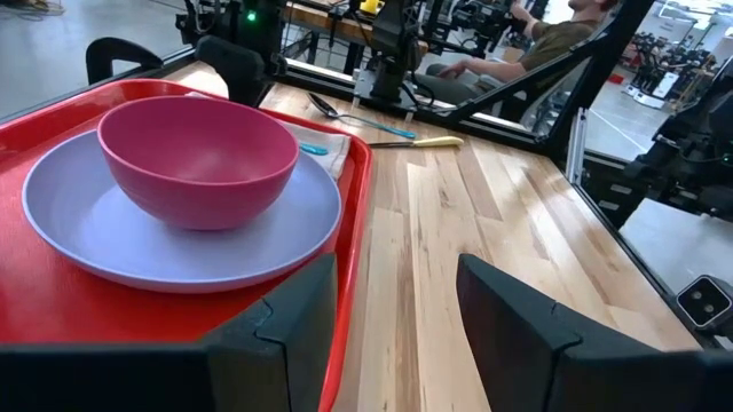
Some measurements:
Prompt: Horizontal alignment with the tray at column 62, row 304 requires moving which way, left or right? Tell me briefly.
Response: Left, I think.

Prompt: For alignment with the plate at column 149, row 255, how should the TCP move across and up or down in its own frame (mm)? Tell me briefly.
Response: Move 182mm left and 77mm down.

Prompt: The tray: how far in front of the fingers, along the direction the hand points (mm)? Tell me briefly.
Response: Roughly 108mm.

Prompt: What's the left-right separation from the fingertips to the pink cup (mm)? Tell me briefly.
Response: It comes to 174mm left.

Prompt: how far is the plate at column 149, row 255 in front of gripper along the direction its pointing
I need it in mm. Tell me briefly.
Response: 160mm along the approach axis.

